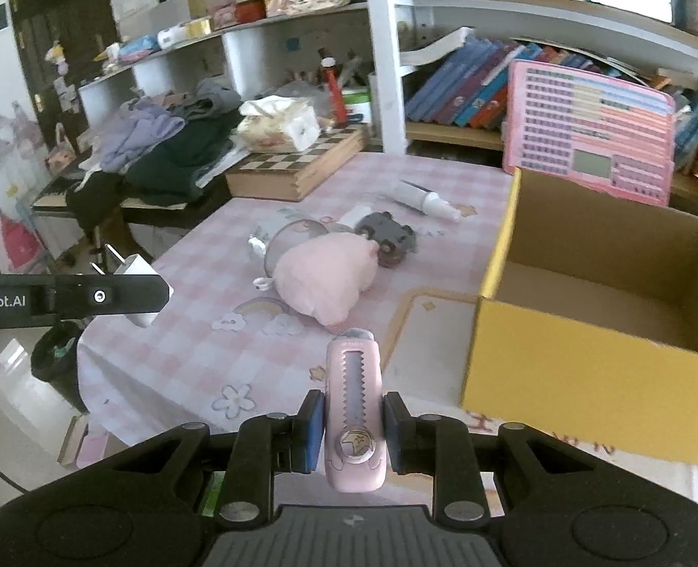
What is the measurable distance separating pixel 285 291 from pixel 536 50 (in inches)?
24.36

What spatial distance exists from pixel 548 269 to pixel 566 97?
361 mm

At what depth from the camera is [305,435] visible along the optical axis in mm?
95

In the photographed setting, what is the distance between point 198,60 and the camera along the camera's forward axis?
3.494 feet

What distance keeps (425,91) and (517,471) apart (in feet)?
2.502

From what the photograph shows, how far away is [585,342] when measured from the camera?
18.7cm

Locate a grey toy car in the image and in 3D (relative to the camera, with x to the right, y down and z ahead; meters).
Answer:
(389, 232), at (0.044, -0.056, 0.414)

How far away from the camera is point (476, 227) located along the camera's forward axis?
0.480 metres

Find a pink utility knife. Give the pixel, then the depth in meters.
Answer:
(353, 409), 0.134 meters

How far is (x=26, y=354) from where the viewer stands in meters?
1.476

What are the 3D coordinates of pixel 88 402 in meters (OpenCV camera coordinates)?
(-0.389, 0.170, 0.451)

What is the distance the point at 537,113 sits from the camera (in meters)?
0.552

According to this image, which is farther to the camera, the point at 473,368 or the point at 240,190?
the point at 240,190

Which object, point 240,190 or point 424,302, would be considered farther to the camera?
point 240,190

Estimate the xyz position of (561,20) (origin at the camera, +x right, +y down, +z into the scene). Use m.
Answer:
(0.440, -0.565, 0.569)

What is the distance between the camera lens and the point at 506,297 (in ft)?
1.223

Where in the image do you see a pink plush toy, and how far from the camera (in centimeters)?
(327, 276), 33.5 centimeters

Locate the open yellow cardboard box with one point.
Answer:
(594, 378)

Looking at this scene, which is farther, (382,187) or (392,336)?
(382,187)

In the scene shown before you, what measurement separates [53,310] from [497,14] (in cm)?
91.2

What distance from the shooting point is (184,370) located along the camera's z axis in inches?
13.53
